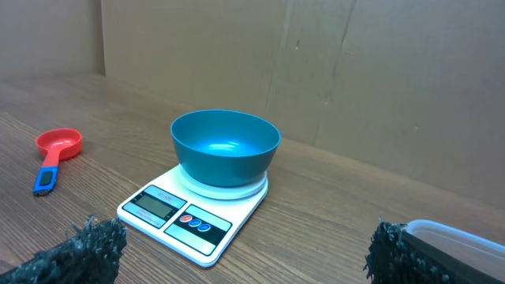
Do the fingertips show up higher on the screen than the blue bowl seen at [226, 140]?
no
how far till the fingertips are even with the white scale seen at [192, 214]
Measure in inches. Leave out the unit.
7.6
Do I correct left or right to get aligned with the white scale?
left
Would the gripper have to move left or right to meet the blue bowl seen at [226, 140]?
left
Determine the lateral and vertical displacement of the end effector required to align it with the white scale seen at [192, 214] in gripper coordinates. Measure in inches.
3.1 to the left, then 6.1 down
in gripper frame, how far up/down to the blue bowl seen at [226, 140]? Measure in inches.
4.9 down
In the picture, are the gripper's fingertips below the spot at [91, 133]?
yes
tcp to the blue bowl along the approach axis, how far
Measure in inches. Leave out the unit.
14.1
